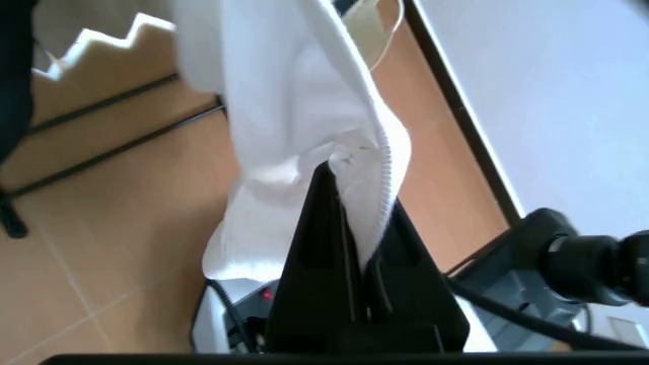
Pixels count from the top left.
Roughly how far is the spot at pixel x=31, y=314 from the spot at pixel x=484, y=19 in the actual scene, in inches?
73.2 in
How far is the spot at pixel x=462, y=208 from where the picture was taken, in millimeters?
1501 mm
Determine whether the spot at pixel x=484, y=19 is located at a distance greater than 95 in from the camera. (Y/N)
N
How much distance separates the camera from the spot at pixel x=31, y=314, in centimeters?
100.7 cm
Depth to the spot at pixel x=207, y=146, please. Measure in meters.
1.253 m
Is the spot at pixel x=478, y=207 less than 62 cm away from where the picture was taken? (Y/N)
N
